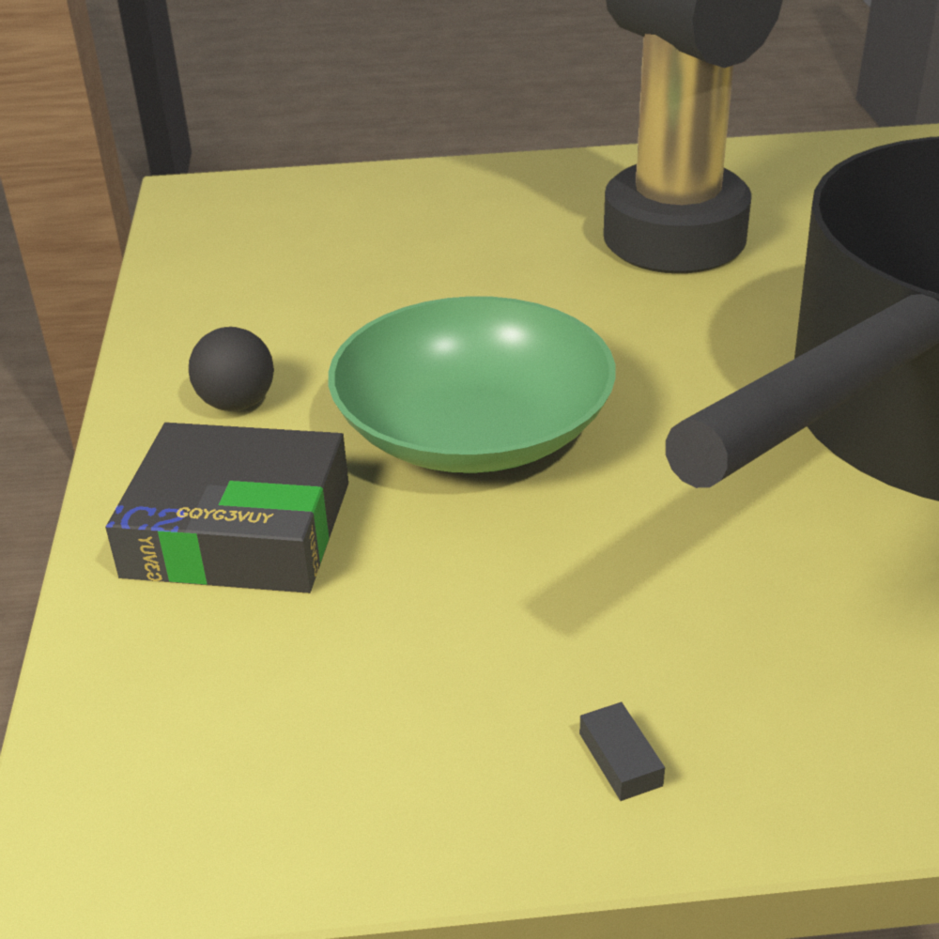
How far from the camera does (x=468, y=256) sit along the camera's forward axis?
73.2cm

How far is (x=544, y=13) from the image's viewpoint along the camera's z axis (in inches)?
152.24

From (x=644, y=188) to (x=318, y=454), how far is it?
0.273m

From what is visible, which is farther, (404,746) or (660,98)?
(660,98)

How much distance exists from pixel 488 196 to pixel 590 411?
283 millimetres

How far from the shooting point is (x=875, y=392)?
539 millimetres

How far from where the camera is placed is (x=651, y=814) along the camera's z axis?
42.4 centimetres

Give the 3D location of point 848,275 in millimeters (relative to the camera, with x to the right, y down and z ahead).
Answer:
(155, -79, 528)

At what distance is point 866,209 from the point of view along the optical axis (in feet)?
2.038

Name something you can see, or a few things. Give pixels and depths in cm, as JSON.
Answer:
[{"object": "box", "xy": [231, 507], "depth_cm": 51.2}, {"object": "bowl", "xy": [471, 382], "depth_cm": 62.3}]

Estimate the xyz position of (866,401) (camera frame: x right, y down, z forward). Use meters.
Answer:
(0.168, -0.029, 0.545)

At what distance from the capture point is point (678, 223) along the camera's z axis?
0.688 metres

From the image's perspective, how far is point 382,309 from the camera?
0.688m

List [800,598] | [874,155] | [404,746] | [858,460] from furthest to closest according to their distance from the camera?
[874,155]
[858,460]
[800,598]
[404,746]

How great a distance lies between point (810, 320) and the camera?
1.869 ft

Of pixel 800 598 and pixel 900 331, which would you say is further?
pixel 800 598

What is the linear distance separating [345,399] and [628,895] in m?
0.264

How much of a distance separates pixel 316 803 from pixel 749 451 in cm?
18.4
